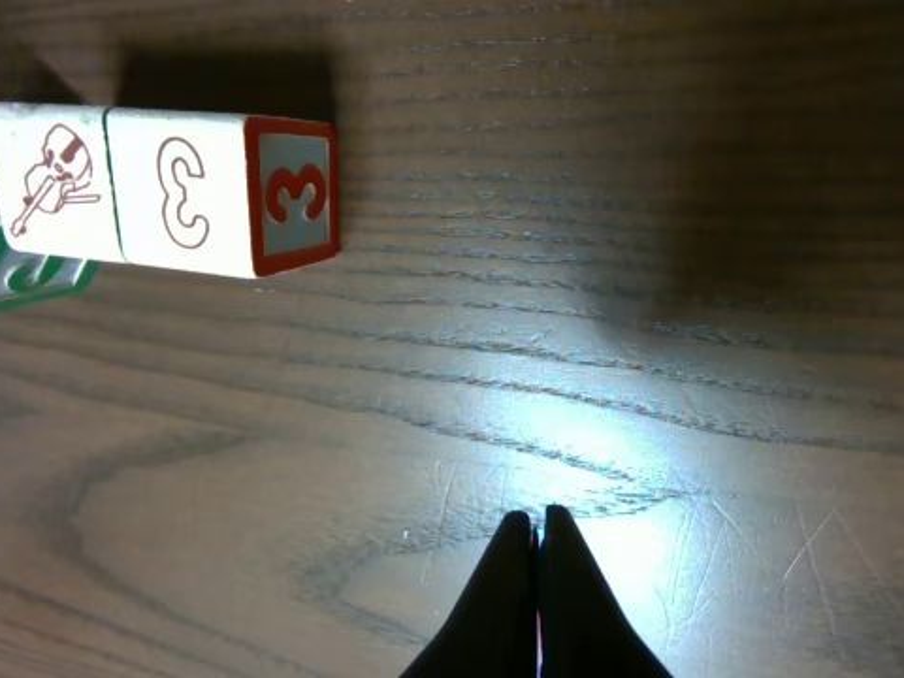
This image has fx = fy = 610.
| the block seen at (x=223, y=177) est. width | 1.1 inches. |
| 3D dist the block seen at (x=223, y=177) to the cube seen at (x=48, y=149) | 1.5 inches. |
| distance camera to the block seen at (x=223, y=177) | 4.2 inches. |
